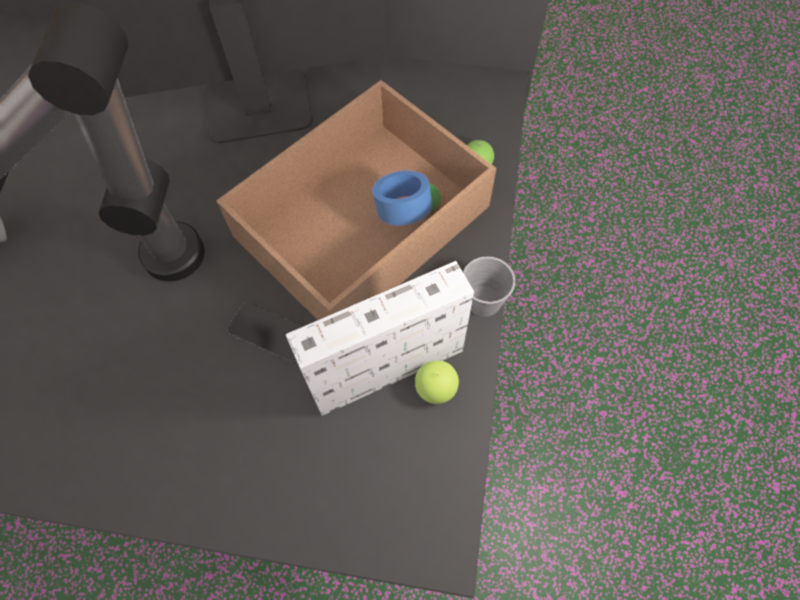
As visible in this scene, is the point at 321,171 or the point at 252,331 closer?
the point at 252,331

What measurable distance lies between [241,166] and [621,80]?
159.0cm

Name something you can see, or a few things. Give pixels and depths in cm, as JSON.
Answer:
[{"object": "box", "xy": [384, 337], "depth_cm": 90.2}, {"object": "cup", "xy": [489, 284], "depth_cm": 116.0}]

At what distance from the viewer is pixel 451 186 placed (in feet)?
4.16

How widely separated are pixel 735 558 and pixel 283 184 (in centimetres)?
142.3

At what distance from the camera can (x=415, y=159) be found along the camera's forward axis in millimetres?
1298

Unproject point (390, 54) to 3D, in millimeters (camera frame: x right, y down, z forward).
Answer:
(-21, -549, 1425)

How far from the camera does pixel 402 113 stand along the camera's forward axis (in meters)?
1.24

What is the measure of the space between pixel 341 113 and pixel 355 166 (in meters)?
0.12

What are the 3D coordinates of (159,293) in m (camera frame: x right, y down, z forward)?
(-0.444, -0.012, 1.177)

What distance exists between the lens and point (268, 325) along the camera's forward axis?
3.725 feet

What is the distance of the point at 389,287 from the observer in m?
1.15

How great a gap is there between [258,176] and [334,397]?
42.6cm

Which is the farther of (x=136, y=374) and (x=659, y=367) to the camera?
(x=659, y=367)

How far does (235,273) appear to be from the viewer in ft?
3.91

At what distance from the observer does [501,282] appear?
1132 millimetres

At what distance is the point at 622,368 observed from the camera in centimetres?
181.9

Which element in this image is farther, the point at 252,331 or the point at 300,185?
the point at 300,185
